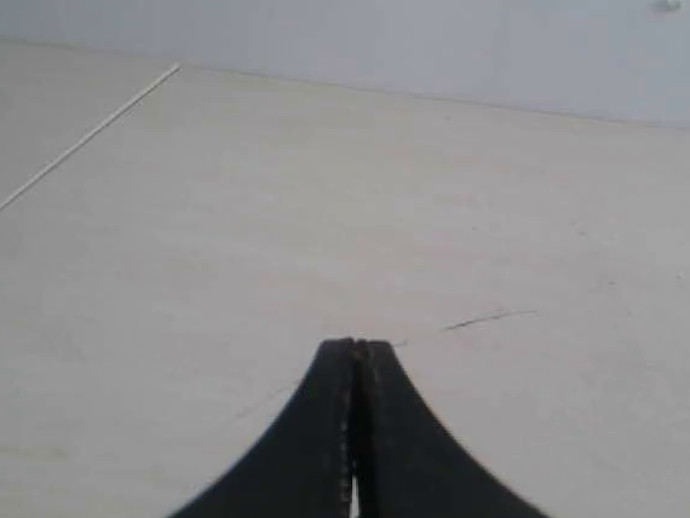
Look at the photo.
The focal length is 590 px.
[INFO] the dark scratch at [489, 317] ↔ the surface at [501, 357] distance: 0.033m
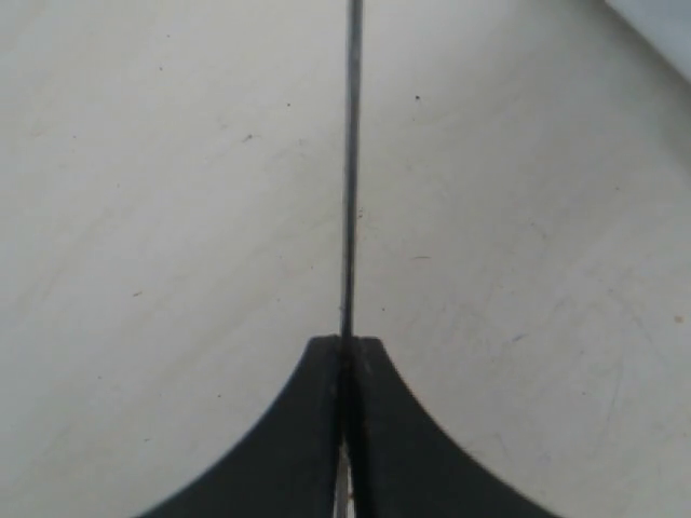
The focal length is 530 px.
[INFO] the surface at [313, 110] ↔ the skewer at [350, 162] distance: 0.028m
